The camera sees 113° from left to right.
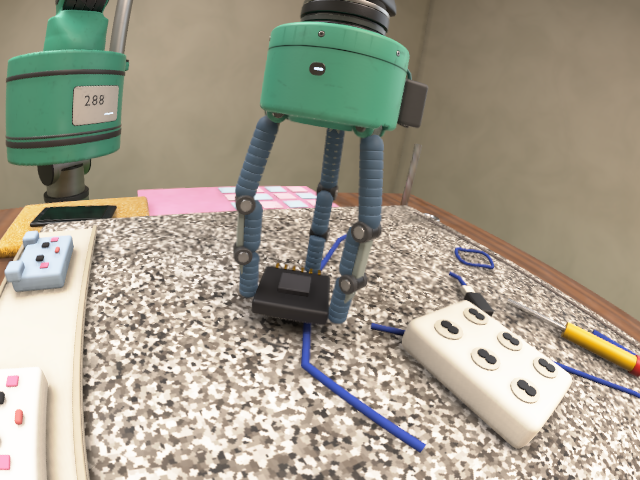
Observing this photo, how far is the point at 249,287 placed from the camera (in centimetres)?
25.9

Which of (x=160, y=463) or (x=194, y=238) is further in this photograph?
(x=194, y=238)

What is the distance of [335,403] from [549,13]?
279.8cm

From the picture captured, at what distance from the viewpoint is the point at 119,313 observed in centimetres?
23.6

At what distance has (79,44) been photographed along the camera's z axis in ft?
1.664

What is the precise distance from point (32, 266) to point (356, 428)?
31.0cm

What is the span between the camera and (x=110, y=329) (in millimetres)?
216

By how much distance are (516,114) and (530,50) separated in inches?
21.06

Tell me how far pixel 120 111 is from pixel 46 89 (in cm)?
23.7

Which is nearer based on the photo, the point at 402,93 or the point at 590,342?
the point at 402,93

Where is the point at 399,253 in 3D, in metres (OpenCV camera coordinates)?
(0.113, 0.019, 0.453)

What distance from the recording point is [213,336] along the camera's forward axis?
0.789ft

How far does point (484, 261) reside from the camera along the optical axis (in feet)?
1.578

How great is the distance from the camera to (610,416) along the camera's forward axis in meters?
0.184

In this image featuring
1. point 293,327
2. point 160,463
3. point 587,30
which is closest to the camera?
point 160,463

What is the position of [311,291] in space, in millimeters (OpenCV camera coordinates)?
(-7, 44, 274)

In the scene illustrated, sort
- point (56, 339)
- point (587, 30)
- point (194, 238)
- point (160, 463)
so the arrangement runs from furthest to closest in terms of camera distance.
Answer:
point (587, 30), point (194, 238), point (56, 339), point (160, 463)

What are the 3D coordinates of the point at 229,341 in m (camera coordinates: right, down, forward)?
(-0.071, 0.080, 0.239)

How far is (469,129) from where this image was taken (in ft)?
7.832

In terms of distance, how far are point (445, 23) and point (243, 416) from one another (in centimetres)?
325.8

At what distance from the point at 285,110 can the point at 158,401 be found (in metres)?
0.200

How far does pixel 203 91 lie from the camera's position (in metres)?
1.922

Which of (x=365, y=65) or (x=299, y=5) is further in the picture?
(x=299, y=5)
